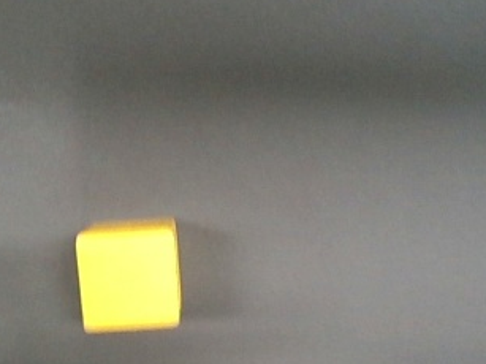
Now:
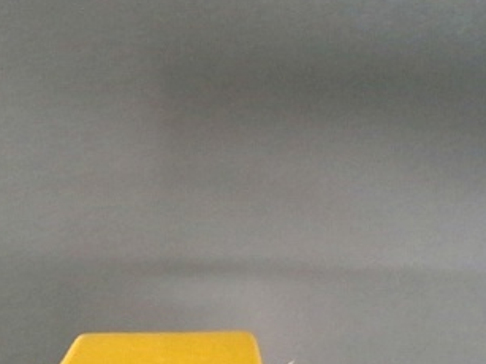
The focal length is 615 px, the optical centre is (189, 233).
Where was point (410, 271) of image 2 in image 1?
[271, 225]
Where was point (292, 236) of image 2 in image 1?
[176, 196]
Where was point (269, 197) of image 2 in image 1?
[158, 165]
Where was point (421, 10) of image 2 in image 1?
[265, 25]
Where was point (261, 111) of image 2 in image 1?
[150, 99]
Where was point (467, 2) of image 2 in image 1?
[298, 20]
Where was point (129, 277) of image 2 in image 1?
[50, 230]
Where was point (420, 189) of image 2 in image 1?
[273, 159]
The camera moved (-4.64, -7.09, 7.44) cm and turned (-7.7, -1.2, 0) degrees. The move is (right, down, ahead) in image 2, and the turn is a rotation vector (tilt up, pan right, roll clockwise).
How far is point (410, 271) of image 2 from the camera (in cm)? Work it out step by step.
Same point in image 1: (271, 225)
Lens distortion: small
Corrected for the turn = (271, 225) rotated by (7.7, 1.2, 0) degrees = (285, 142)
Parallax in y = 142 - 271 = -129 px
Pixels from centre = 142 - 233 = -91 px
Depth = (focal length * move down - pixels from centre * move ahead) / parallax = (615 * (-7.09) - (-91) * 7.44) / (-129) = (-4360.35 - (-677.04)) / (-129) = -3683.31 / (-129) = 28.6 cm
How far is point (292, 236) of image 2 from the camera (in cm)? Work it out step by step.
Same point in image 1: (176, 196)
Lens distortion: small
Corrected for the turn = (176, 196) rotated by (7.7, 1.2, 0) degrees = (189, 112)
Parallax in y = 112 - 236 = -124 px
Pixels from centre = 112 - 233 = -121 px
Depth = (focal length * move down - pixels from centre * move ahead) / parallax = (615 * (-7.09) - (-121) * 7.44) / (-124) = (-4360.35 - (-900.24)) / (-124) = -3460.11 / (-124) = 27.9 cm
